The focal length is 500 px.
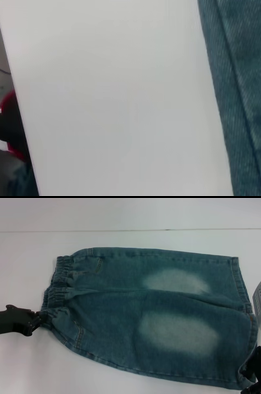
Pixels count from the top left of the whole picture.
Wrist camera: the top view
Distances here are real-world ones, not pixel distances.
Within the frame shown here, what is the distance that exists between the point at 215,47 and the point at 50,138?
0.090m

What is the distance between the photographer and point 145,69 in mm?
236

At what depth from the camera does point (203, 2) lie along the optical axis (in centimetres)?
22.7

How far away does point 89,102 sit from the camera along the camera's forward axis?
9.55 inches

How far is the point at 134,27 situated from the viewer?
24.4cm

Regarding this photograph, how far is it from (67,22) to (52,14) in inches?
0.40

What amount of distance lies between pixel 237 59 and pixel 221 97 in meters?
0.017

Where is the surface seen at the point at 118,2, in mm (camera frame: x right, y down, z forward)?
(-6, -46, 250)

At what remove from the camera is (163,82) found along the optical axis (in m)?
0.231

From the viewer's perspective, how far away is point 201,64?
0.226m

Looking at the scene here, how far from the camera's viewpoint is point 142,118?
230 millimetres

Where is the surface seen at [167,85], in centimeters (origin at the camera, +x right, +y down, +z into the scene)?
(1.7, -0.6, 22.9)

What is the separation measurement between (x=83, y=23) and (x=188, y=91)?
6.7 centimetres

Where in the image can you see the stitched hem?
(257,165)

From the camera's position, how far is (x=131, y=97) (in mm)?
235
